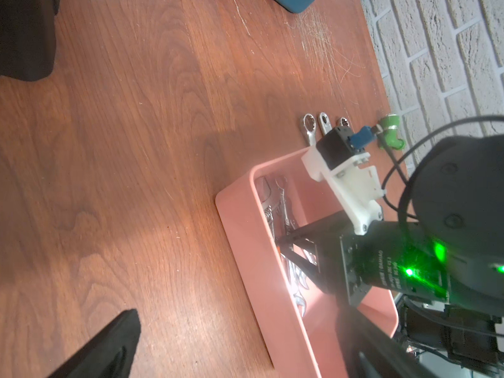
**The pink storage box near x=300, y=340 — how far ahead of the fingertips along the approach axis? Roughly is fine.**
About 5 cm

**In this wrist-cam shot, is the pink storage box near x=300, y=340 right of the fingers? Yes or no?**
Yes

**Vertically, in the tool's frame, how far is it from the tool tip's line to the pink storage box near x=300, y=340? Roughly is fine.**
11 cm down

